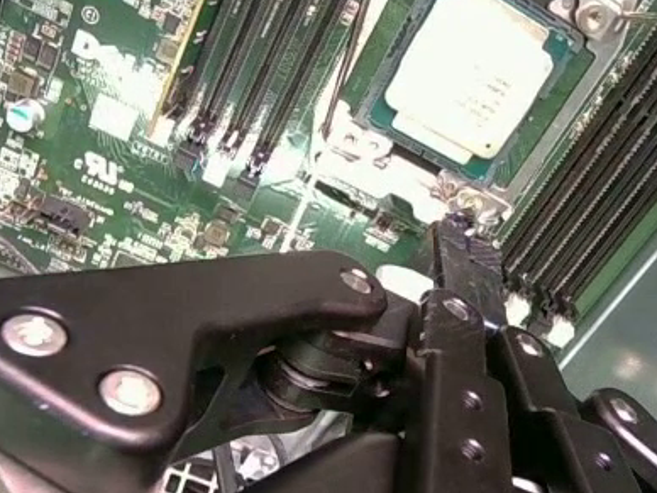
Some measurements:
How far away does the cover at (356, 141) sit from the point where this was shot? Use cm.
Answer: It's about 22.3 cm away.
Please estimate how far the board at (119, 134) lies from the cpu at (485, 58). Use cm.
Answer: About 12.2 cm, straight-line.
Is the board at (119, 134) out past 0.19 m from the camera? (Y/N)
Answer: Y
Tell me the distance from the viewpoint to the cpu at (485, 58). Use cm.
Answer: Maybe 20.6 cm.
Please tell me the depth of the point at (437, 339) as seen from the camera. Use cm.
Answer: That's 11.0 cm.
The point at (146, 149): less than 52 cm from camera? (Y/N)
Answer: Y
